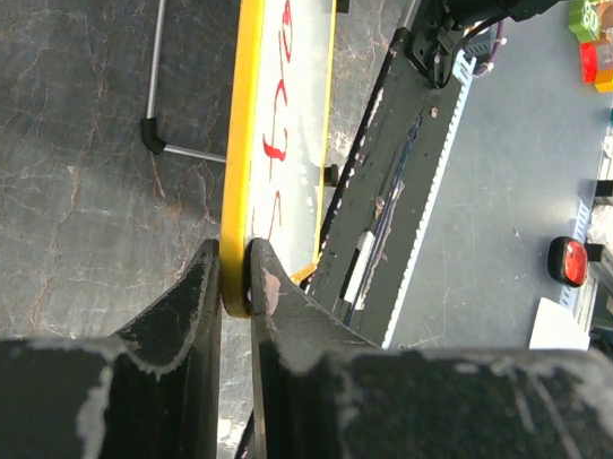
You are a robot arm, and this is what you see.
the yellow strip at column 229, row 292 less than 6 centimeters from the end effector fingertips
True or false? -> True
